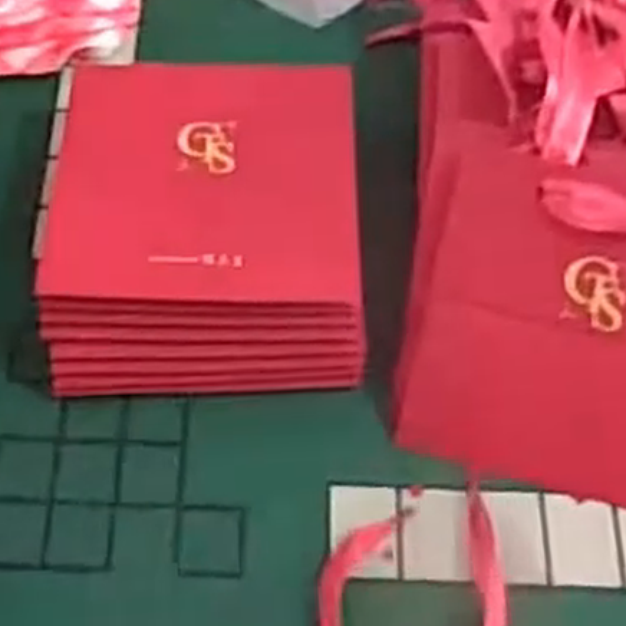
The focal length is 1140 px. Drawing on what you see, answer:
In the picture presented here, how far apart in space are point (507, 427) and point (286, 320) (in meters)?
0.107

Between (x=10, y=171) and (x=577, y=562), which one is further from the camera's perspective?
(x=10, y=171)

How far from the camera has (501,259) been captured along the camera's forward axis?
0.499 metres

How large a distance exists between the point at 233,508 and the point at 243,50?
257 mm

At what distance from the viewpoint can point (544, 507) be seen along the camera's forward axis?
509mm

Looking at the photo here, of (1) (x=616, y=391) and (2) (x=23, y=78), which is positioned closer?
(1) (x=616, y=391)

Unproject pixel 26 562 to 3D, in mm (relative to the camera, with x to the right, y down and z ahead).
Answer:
(-122, 106, 490)

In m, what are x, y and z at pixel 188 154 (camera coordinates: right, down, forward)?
(-0.059, -0.075, 0.530)

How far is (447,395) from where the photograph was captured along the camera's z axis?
0.508 meters

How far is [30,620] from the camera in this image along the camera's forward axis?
1.565ft

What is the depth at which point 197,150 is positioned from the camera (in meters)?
0.532

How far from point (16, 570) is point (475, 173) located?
260mm

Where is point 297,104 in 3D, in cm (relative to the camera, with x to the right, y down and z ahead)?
(-0.7, -10.3, 55.5)

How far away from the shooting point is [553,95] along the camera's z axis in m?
0.499

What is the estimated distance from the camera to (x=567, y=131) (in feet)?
1.643

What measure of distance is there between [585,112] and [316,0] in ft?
0.632

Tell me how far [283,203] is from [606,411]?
0.169 m

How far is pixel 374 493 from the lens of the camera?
1.671 feet

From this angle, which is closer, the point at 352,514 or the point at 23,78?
the point at 352,514

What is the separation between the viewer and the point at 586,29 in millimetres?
535

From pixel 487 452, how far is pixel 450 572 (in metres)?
0.055
